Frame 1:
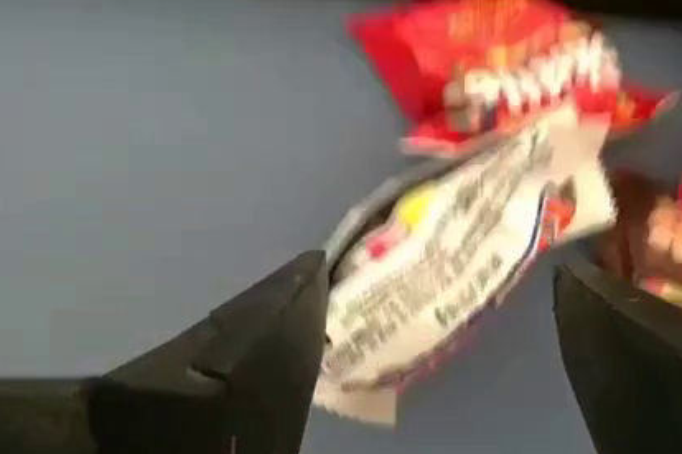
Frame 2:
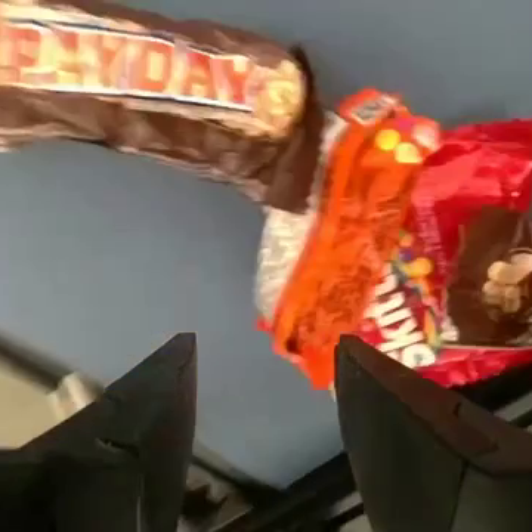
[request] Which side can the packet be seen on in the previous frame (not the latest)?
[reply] right
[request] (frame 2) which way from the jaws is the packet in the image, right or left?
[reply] left
